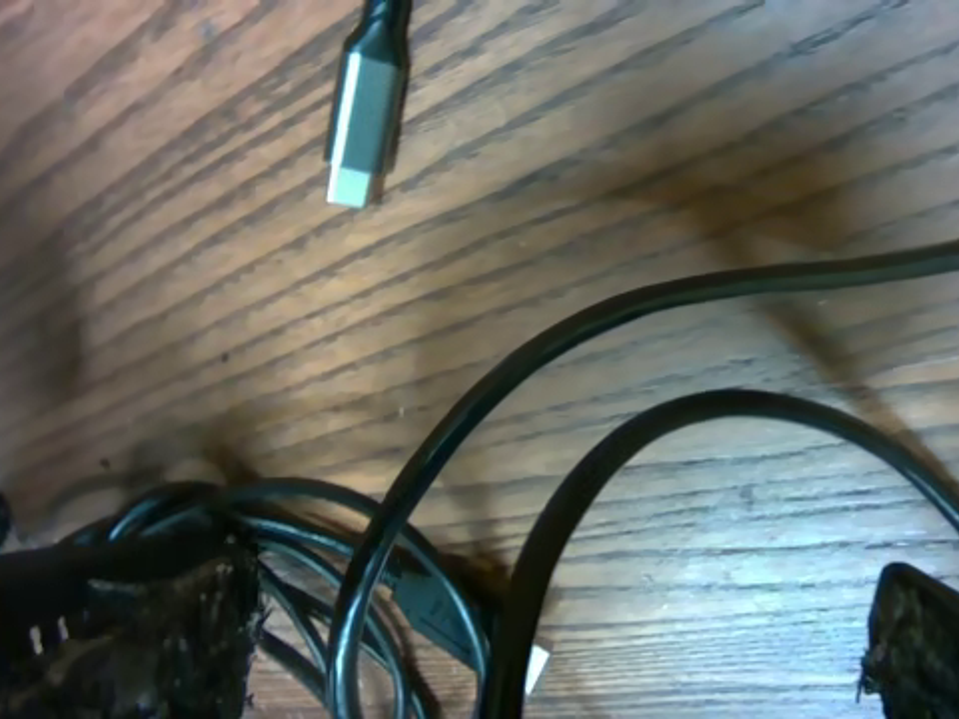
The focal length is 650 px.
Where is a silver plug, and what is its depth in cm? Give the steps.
Pixel: (364, 120)
Opposite edges: (334, 96), (402, 108)
Apparent size = √((402 − 334)² + (108 − 96)²) = 69 px
True size ≈ 1.3 cm
Distance from the camera = focal length × true size / apparent size = 650 × 1.3 / 69 = 12.2 cm
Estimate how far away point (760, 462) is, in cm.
13.4
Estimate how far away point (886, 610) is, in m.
0.09
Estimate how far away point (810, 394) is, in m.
0.13
